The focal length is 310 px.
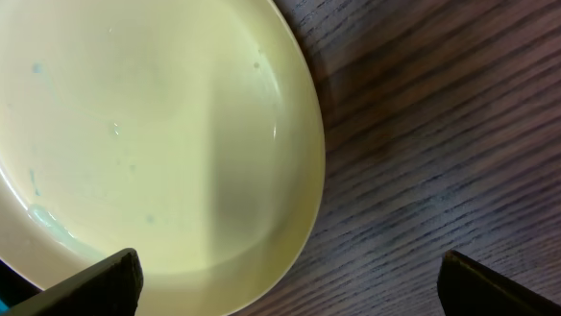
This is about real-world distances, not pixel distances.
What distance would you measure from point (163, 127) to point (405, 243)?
0.119 meters

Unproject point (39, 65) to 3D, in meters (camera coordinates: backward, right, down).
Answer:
(-0.135, -0.104, -0.040)

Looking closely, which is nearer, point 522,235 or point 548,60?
point 548,60

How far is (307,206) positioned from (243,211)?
0.031 m

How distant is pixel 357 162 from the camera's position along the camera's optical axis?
131 millimetres

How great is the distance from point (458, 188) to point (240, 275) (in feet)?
0.339

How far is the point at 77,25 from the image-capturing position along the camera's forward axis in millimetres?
125

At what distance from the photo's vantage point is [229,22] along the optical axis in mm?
114

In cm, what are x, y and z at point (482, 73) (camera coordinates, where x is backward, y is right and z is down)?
(-11.0, 7.4, -3.1)

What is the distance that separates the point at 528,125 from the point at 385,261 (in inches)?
3.20

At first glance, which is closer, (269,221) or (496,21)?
(496,21)

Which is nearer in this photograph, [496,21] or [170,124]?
[496,21]

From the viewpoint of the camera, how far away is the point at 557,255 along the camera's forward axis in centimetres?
12.8

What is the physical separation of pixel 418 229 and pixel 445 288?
0.047 meters

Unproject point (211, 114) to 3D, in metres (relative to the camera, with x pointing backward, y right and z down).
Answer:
(-0.129, -0.028, -0.018)

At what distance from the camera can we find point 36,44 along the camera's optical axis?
131 mm

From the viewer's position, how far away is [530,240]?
128 millimetres

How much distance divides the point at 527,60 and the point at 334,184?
8.4cm

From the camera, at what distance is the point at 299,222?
0.131 meters

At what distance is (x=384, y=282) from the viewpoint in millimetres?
149

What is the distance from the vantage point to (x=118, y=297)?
0.280 feet
